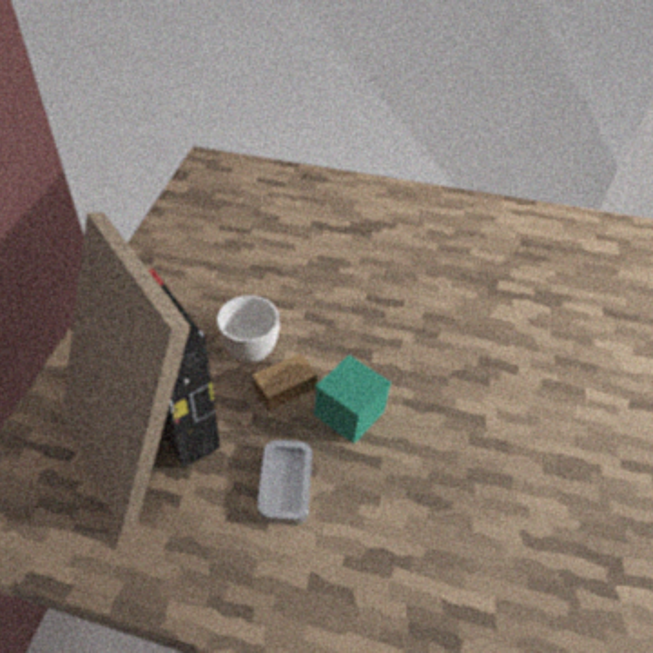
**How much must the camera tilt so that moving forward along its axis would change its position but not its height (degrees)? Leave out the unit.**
48

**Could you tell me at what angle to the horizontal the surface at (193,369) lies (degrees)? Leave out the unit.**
90

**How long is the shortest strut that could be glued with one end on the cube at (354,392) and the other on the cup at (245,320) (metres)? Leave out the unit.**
0.077

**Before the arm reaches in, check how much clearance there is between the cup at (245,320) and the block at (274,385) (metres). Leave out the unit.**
0.022

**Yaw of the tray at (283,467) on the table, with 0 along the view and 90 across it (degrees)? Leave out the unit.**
1

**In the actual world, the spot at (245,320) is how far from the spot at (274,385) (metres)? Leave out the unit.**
0.102

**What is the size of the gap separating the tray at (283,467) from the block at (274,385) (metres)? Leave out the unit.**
0.042

